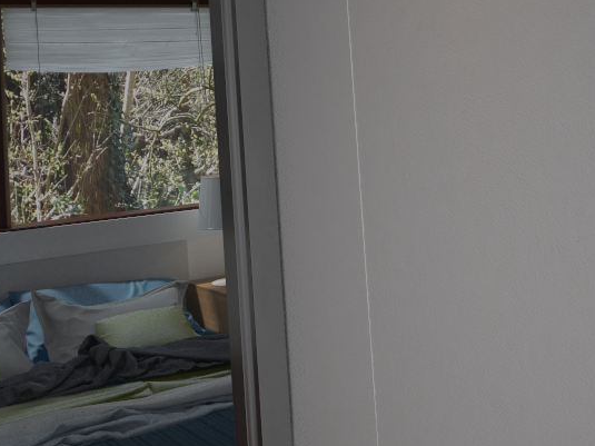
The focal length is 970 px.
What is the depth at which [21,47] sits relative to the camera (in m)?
5.27

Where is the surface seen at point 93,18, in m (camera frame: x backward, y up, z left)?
(-5.45, 1.15, 1.15)

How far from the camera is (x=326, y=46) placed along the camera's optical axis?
1260 mm

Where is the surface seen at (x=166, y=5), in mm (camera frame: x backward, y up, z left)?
(-5650, 1274, 776)

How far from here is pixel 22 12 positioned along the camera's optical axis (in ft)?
17.3

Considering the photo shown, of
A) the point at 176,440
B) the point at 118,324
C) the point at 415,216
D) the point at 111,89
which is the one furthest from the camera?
the point at 111,89

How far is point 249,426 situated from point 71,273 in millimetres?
4046

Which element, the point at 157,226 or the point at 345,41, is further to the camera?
the point at 157,226

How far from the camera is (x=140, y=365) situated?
4162 millimetres

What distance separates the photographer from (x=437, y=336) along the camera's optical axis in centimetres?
112

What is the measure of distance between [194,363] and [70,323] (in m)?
0.88

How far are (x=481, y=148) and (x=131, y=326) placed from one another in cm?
390

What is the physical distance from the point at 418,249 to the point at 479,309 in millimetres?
119

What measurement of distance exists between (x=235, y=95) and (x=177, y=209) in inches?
169

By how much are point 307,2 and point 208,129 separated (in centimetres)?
459

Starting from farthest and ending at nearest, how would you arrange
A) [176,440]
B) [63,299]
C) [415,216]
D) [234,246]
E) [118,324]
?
[63,299], [118,324], [176,440], [234,246], [415,216]

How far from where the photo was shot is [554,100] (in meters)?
0.90

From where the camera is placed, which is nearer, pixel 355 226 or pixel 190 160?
pixel 355 226

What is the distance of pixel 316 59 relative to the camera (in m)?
1.29

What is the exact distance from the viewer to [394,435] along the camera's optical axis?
4.02ft

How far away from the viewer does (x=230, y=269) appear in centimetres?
146

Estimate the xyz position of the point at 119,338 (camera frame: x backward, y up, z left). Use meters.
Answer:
(-4.69, -0.51, 0.81)

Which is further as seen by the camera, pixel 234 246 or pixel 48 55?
pixel 48 55
